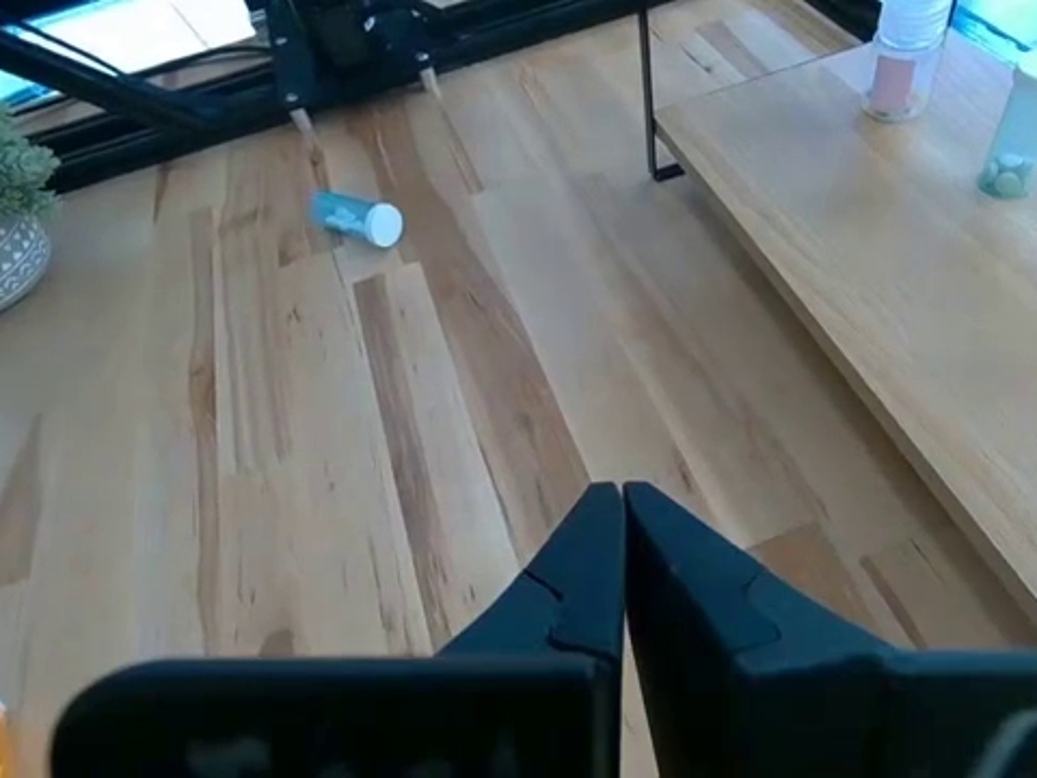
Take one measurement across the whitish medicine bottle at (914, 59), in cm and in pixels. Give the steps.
Actual span ≈ 3.3 cm
Edge pixels: (874, 51), (937, 65)
Span in the image = √((937 − 874)² + (65 − 51)²) = 65 px
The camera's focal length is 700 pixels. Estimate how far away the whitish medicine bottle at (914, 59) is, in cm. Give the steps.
Distance from the camera = focal length × actual span ÷ span in the image = 700 × 3.3 ÷ 65 = 35.5 cm
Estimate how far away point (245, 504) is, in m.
0.344
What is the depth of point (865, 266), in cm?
32.2
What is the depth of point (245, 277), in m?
0.453
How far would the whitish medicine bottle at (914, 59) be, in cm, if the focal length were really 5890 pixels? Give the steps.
Distance from the camera = focal length × actual span ÷ span in the image = 5890 × 3.3 ÷ 65 = 299.0 cm
